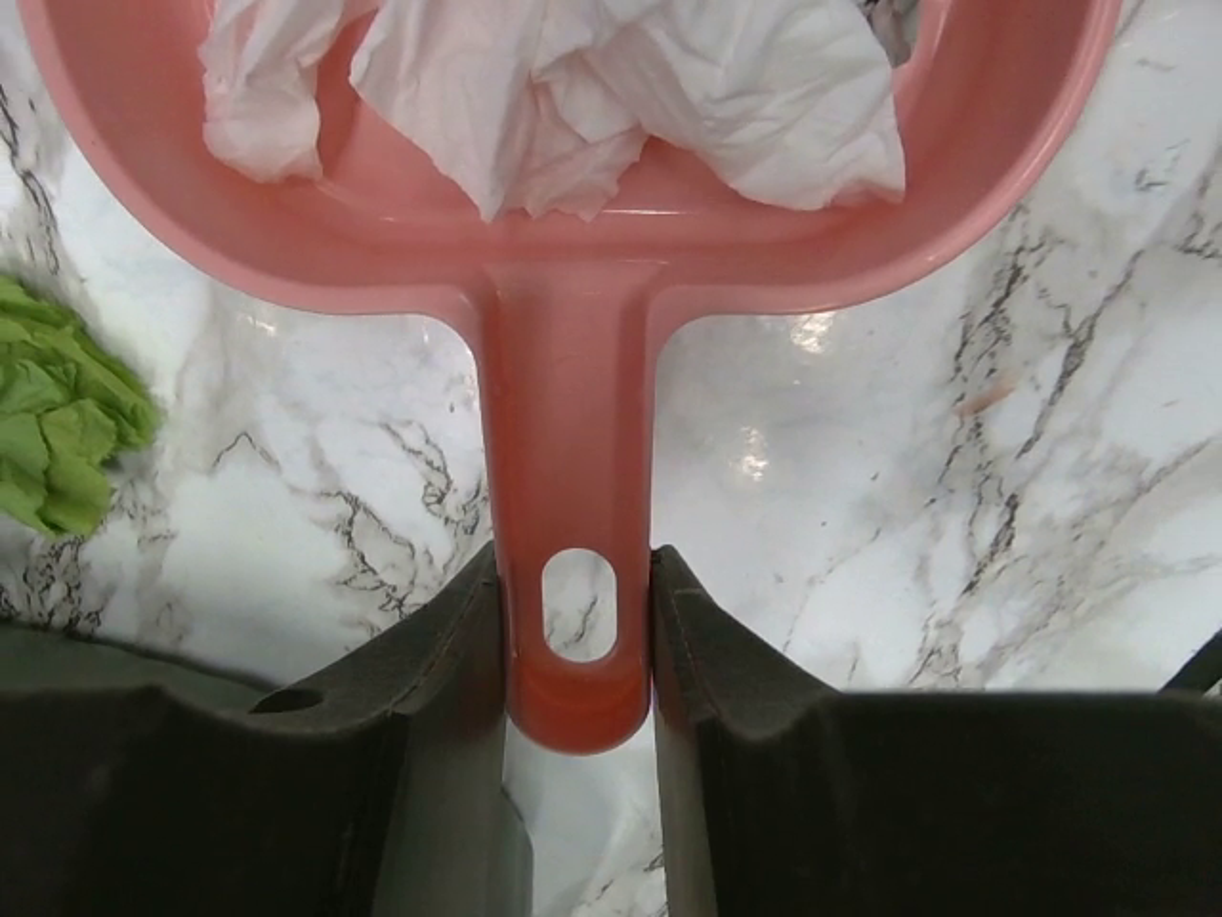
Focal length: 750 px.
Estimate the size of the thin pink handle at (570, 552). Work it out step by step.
Real size: about 8.3 cm
Edges: (565, 267), (575, 752)
Size in pixels = sqrt((575 - 565)^2 + (752 - 267)^2) = 485 px
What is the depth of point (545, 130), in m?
0.112
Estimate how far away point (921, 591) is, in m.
0.191
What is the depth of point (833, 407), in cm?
16.7
